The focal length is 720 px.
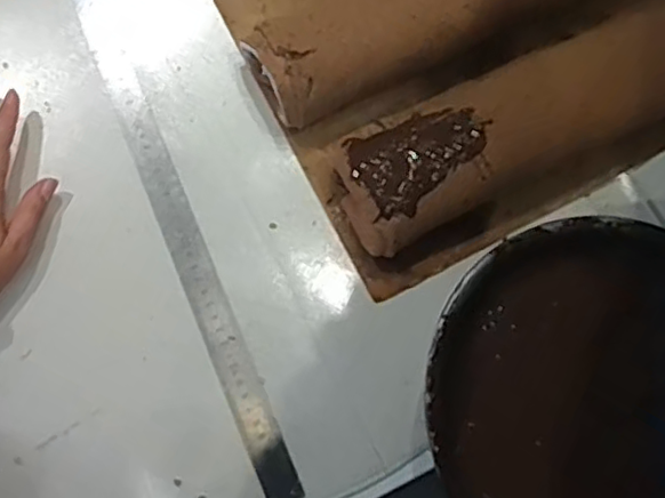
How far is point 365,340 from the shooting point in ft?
1.846

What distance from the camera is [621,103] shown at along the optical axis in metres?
0.552

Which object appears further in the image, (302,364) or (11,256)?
(302,364)

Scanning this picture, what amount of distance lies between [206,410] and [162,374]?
41mm

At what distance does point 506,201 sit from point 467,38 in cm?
12.9

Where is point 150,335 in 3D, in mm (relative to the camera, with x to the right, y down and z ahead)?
(-136, 62, 529)

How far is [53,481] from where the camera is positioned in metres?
0.511

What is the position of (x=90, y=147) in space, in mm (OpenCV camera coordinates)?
(-189, -79, 535)

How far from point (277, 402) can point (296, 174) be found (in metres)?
0.172

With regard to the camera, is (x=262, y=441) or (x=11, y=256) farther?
(x=262, y=441)

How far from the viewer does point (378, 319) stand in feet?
1.850

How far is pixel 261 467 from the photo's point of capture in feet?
1.772

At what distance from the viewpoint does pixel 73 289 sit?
1.724 ft

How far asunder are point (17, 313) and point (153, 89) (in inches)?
7.90

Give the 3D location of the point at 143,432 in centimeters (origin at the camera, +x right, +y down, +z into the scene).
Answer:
(-13.8, 13.0, 52.6)

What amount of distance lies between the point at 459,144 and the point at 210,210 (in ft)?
0.630

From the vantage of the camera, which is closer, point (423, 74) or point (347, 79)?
point (347, 79)

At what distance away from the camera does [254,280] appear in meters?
0.553

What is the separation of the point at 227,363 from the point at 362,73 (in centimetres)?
23.6

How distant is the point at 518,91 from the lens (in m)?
0.536

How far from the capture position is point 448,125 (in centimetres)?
52.9
